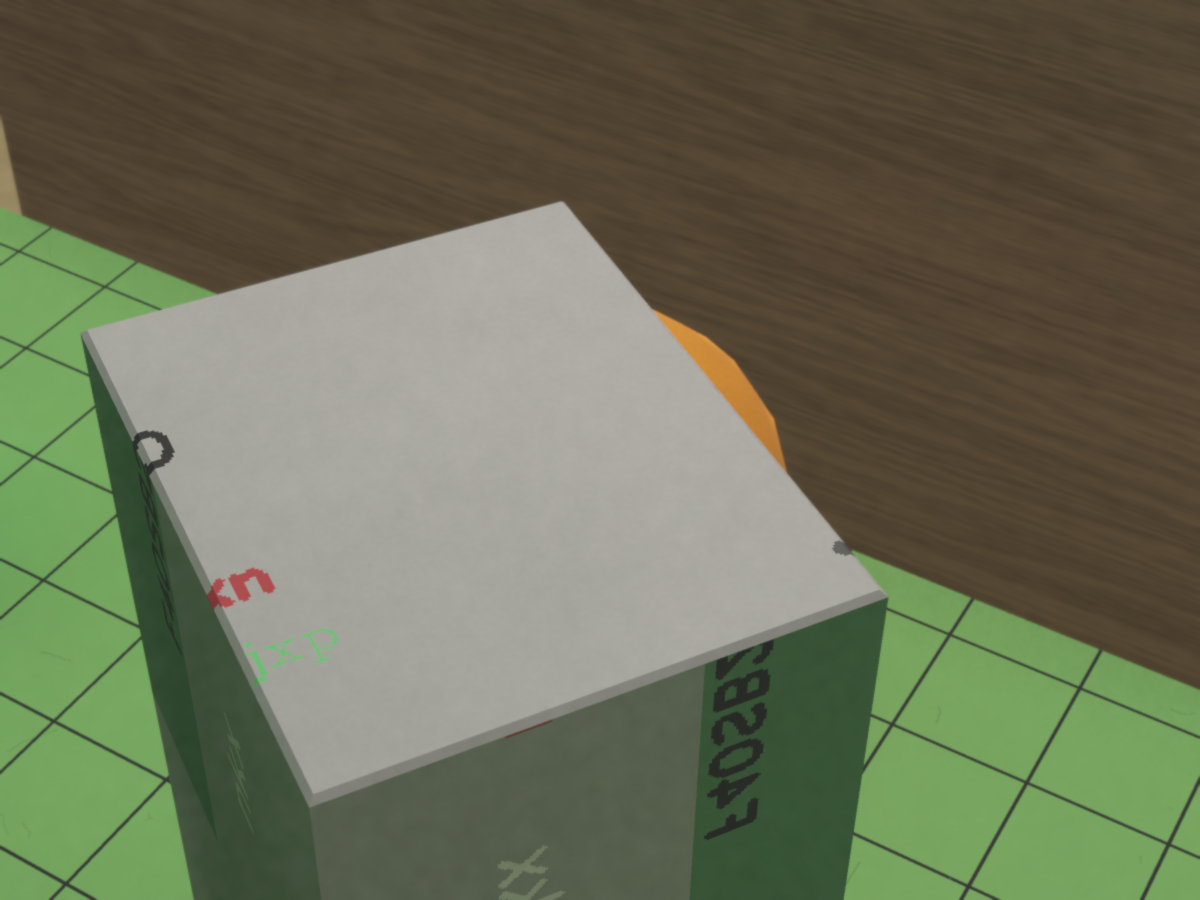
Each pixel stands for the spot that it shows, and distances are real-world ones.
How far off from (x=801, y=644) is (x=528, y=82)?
0.38 meters

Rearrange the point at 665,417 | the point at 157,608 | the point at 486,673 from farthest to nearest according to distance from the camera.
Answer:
the point at 157,608 > the point at 665,417 > the point at 486,673

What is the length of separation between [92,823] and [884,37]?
272 millimetres

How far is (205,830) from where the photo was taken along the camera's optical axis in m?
0.30

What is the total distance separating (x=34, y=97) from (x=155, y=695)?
0.45 m

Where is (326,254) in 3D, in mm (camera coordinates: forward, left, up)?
(671, 89, 64)

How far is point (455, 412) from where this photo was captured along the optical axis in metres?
0.25

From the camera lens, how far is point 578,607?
0.23 meters

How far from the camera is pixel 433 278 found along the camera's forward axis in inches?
10.62

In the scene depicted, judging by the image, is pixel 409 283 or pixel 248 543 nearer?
pixel 248 543

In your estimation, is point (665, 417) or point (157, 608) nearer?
point (665, 417)

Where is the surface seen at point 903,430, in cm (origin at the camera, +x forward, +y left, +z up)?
(58.4, -8.6, 0.6)

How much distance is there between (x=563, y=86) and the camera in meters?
0.57

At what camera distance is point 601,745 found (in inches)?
8.71

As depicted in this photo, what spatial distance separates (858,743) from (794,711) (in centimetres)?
1.4

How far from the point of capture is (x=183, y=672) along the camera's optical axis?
0.27m

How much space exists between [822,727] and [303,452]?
0.226ft

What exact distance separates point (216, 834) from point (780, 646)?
0.10 metres

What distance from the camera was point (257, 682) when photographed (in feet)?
0.71

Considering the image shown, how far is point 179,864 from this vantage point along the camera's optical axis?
368 mm

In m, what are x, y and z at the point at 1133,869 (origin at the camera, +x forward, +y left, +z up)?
(0.369, -0.096, -0.075)

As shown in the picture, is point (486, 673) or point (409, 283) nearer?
point (486, 673)

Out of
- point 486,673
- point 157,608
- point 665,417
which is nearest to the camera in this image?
point 486,673
